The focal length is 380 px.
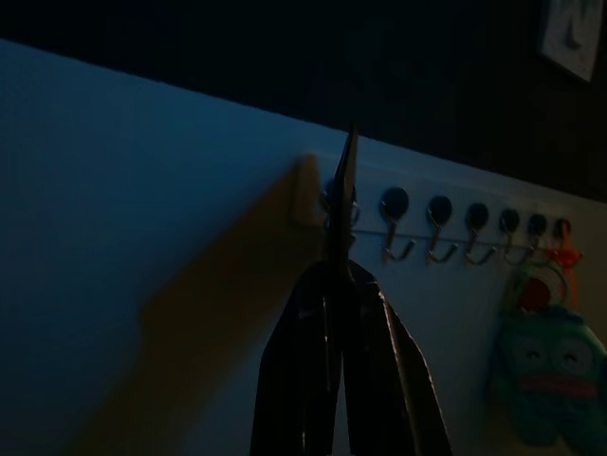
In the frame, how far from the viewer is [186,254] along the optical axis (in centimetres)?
17.3

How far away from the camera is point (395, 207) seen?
230 mm

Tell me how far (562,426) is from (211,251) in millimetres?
280

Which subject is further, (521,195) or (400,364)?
(521,195)

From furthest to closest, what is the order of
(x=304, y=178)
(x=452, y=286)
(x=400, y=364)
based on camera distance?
(x=452, y=286) > (x=304, y=178) > (x=400, y=364)

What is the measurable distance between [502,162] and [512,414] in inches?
7.66

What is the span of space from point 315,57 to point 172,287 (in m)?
0.141

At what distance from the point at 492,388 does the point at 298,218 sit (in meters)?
0.232

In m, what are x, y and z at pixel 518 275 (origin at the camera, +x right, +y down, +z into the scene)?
(0.180, 0.039, 0.321)

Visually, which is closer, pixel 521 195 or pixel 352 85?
pixel 352 85

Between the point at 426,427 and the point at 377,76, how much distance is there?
0.211 m

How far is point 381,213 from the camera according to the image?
0.750ft

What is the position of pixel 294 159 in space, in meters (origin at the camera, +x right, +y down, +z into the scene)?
(-0.005, -0.037, 0.200)

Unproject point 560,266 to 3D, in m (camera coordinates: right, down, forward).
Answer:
(0.230, 0.033, 0.342)

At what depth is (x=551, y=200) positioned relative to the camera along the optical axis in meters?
0.341

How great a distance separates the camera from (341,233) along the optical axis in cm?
9.2

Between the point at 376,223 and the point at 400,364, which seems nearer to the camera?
the point at 400,364

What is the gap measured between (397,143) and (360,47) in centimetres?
6.1

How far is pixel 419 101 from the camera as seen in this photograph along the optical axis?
25.0 cm

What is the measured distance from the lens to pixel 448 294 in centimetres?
27.5

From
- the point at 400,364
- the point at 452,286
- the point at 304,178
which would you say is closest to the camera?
the point at 400,364

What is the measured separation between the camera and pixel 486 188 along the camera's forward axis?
0.288m

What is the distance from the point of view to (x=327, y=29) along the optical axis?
21.1 cm
